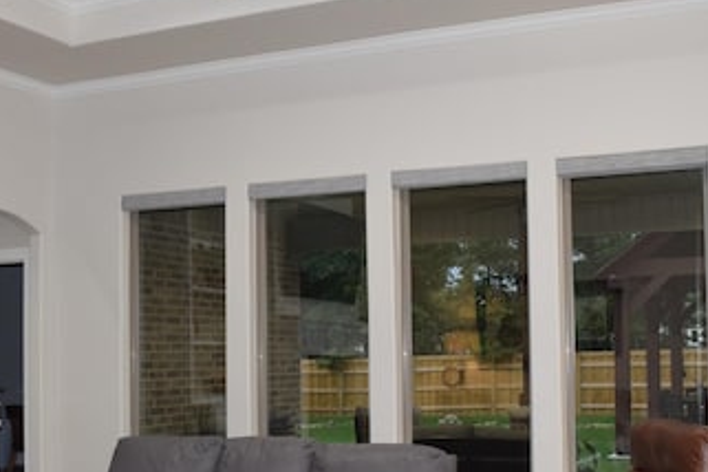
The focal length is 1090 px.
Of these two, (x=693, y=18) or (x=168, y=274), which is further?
(x=168, y=274)

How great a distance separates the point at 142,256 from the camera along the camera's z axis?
313 inches

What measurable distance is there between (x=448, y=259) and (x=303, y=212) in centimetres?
110

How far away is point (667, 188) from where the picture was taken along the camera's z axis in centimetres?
647

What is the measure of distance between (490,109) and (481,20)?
53 cm

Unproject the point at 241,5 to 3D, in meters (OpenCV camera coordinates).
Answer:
(-0.67, -1.36, 6.55)

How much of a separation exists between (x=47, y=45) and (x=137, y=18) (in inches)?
25.4

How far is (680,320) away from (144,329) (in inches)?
147

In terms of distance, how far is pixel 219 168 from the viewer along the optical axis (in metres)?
7.56

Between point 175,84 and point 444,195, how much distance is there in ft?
6.96

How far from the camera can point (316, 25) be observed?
6731 millimetres

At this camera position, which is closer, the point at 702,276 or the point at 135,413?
the point at 702,276

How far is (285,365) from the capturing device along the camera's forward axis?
7.45m

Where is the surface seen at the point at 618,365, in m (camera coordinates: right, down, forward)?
(1.56, 0.76, 6.48)

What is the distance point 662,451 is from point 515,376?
2128 mm

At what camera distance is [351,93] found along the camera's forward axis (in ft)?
23.5

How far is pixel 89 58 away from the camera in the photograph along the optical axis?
7.35 meters

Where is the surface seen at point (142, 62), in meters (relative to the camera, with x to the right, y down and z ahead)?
(-1.45, -1.18, 7.49)

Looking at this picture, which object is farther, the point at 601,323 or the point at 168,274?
the point at 168,274

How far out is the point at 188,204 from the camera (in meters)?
7.65

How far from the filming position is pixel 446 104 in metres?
6.89
